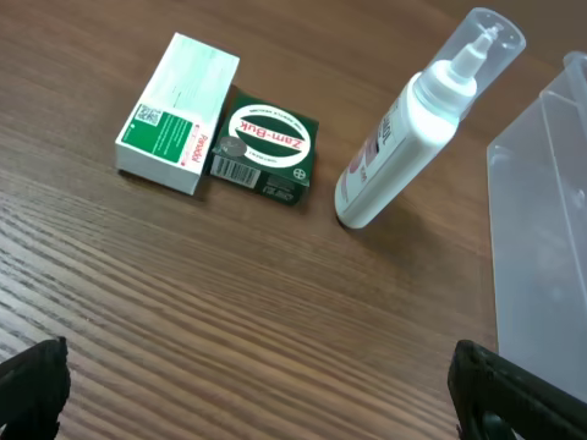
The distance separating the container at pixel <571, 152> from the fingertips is 10.8 inches.
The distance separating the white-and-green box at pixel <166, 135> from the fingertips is 6.8 inches.
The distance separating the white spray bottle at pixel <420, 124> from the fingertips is 6.1 inches.
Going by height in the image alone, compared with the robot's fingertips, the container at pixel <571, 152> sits higher.
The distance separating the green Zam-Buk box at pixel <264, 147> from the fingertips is 7.1 inches.
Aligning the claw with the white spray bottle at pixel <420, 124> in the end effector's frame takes 3.2 inches right and 1.1 inches up.
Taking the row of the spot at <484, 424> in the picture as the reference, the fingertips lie above it.
